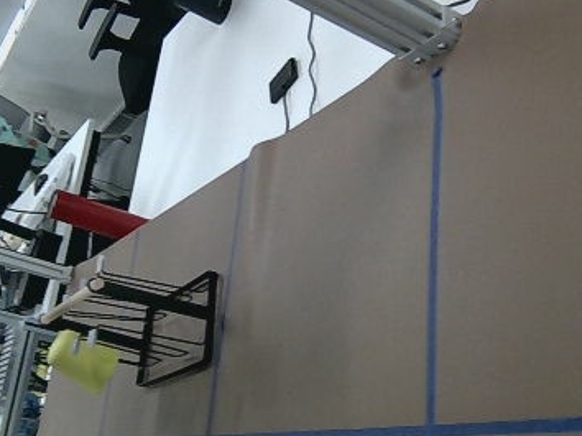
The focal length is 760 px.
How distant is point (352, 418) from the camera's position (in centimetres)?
72.4

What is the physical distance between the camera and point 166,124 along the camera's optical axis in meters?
1.780

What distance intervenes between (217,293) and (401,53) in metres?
0.436

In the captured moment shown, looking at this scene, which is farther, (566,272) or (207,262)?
(207,262)

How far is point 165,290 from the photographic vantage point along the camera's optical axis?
121.0 cm

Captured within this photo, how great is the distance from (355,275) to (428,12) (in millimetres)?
267

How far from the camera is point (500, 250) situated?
631mm

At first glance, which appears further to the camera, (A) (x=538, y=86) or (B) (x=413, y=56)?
(B) (x=413, y=56)

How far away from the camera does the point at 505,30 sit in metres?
0.708

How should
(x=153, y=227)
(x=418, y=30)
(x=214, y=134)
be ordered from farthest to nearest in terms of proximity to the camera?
(x=214, y=134) > (x=153, y=227) > (x=418, y=30)

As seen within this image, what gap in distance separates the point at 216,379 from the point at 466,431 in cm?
44.5

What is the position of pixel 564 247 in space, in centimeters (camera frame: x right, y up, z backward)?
(20.2, -2.2, -57.9)

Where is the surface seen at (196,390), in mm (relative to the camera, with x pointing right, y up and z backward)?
(-128, -234, -1014)

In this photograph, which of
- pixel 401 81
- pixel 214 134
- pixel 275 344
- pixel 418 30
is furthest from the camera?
pixel 214 134

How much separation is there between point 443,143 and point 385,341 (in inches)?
7.67

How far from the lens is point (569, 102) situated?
0.618 meters

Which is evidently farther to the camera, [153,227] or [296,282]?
[153,227]

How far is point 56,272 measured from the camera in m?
1.698

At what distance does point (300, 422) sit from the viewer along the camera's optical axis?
0.794 m

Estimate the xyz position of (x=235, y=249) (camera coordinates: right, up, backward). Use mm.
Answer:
(-76, -43, -1046)

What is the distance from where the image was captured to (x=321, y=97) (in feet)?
3.887

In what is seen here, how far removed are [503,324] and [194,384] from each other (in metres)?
0.535

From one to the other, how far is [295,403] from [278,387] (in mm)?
43
